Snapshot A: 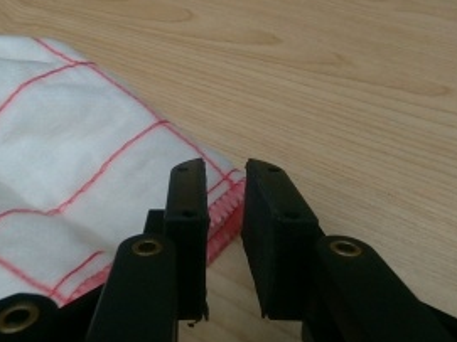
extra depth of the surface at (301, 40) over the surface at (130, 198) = 2 inches.
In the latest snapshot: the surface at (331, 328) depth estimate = 3 inches.
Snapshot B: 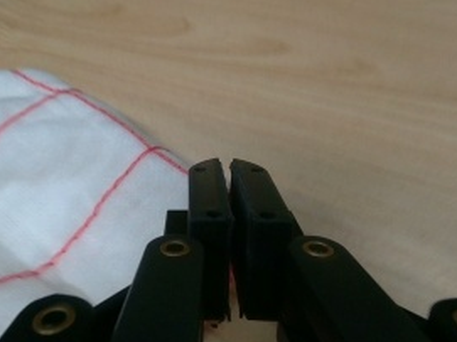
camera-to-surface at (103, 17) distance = 7 inches.
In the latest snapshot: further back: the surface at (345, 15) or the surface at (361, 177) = The surface at (345, 15).
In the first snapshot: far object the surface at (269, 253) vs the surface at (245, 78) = The surface at (245, 78).
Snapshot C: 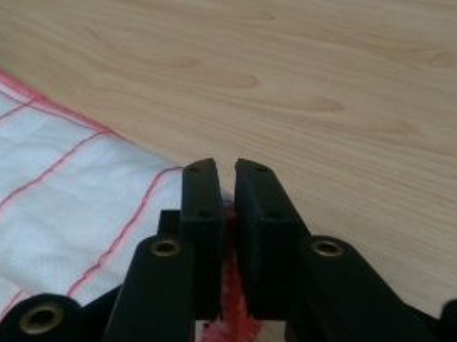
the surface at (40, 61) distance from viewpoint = 10 inches.
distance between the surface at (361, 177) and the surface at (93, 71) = 7 inches.
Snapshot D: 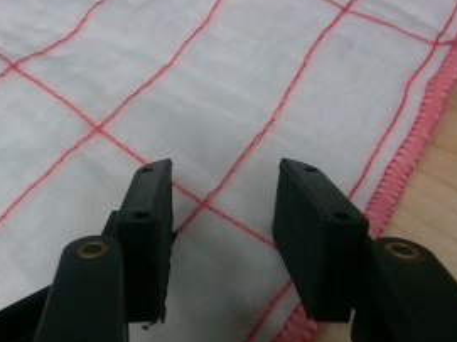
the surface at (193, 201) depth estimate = 5 inches.
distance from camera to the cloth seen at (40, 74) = 6 inches.
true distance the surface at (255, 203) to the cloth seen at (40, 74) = 4 inches.
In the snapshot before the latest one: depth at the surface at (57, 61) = 10 inches.
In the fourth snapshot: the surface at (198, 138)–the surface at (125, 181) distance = 1 inch.
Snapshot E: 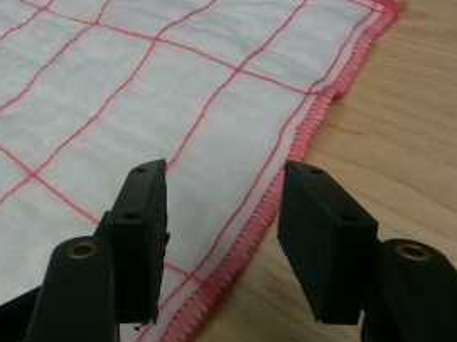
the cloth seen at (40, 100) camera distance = 7 inches.
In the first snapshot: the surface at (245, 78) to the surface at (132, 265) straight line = 5 inches.
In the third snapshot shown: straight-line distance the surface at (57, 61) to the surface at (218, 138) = 5 inches.
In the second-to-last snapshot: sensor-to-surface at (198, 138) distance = 5 inches.
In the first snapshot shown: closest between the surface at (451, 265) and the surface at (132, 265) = The surface at (132, 265).
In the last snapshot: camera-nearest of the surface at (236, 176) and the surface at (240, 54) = The surface at (236, 176).
